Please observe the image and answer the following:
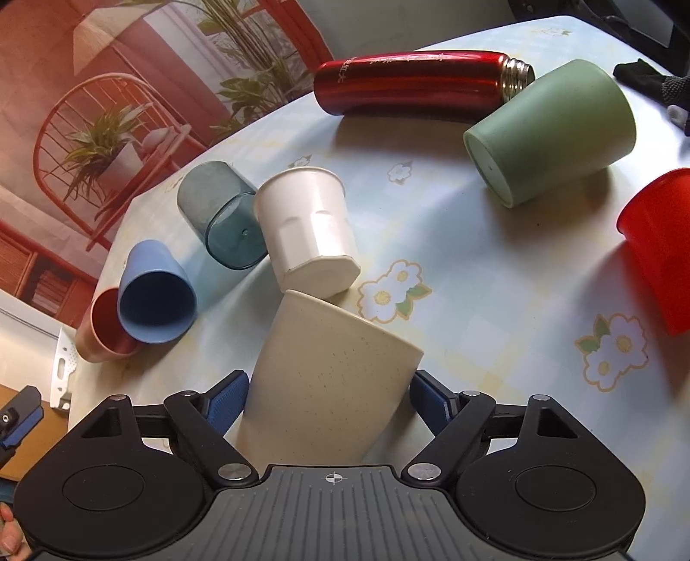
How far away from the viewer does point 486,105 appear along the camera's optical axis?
0.184 meters

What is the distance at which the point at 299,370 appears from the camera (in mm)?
118

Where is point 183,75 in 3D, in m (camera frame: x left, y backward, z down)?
(0.400, -0.644, -0.612)

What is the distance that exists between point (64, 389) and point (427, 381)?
1287mm

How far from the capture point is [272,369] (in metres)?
0.123

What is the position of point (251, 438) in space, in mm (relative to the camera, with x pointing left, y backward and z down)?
(33, -124, 57)

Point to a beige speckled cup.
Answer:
[326, 378]

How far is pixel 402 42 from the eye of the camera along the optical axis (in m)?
0.973

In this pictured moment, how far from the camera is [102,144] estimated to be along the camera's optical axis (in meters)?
0.619

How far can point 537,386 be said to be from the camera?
13.2 centimetres

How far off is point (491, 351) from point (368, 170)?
0.574 ft

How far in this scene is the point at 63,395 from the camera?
0.830m

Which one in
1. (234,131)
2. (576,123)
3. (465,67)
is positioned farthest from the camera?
(234,131)

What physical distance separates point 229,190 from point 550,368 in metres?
0.237

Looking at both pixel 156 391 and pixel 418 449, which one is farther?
pixel 156 391

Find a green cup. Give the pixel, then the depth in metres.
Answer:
(556, 129), 0.121 metres

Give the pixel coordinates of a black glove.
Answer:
[657,83]

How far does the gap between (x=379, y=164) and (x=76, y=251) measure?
919mm

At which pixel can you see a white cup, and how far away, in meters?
(310, 232), 0.177 meters

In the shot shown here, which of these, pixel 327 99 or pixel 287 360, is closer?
pixel 287 360

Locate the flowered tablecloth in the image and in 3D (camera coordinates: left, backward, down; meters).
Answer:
(496, 275), at (-0.094, -0.166, -0.015)

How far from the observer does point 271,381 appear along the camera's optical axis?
122 mm

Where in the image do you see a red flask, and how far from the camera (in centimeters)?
[413,83], 21.1 centimeters
